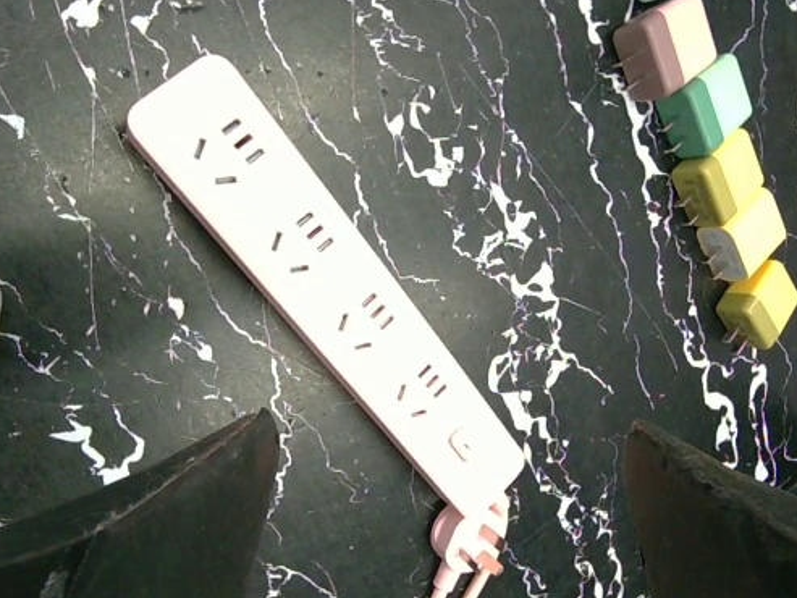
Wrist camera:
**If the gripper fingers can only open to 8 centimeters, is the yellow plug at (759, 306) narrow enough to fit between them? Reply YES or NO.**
YES

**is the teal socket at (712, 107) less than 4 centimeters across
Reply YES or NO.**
NO

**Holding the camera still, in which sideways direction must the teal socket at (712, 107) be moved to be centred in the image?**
left

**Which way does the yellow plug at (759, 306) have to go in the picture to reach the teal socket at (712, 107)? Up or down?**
up

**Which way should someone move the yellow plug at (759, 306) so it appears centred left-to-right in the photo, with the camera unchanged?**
left

